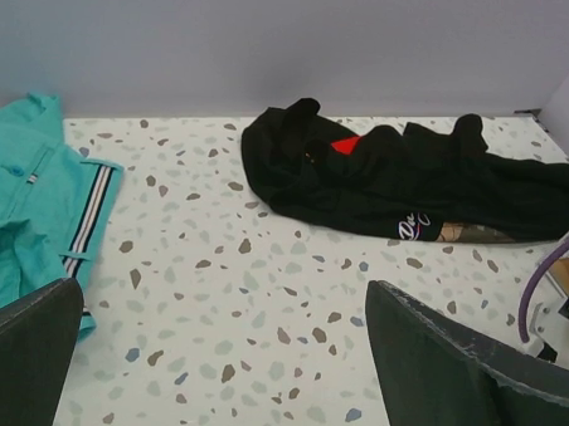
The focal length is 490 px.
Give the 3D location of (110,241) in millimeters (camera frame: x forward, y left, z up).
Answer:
(555, 202, -34)

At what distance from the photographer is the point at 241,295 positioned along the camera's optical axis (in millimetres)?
548

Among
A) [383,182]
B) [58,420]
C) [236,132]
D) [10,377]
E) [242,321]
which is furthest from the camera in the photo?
[236,132]

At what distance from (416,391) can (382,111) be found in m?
0.802

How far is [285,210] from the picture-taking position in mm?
641

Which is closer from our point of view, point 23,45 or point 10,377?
point 10,377

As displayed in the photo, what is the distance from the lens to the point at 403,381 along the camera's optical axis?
0.382 feet

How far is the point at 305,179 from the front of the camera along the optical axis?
2.141ft

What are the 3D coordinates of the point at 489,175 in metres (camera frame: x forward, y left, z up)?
(0.709, -0.286, 0.053)

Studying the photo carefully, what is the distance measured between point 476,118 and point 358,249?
295 millimetres

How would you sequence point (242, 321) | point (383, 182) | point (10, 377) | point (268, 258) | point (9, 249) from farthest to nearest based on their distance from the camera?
point (383, 182) > point (268, 258) > point (242, 321) > point (9, 249) > point (10, 377)

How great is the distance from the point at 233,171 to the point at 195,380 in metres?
0.304

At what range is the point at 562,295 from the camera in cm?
65.4

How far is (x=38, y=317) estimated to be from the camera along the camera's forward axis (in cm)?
11.2

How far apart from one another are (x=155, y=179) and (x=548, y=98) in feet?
2.520

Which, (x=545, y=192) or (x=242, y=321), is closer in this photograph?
(x=242, y=321)

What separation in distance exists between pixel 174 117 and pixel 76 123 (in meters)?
0.144

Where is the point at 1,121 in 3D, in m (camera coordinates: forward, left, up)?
(0.628, 0.379, 0.123)

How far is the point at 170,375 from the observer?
46.8 cm

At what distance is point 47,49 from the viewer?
63.0 cm

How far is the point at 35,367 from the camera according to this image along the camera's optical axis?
0.111 m

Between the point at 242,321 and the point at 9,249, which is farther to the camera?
the point at 242,321

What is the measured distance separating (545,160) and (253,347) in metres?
0.640
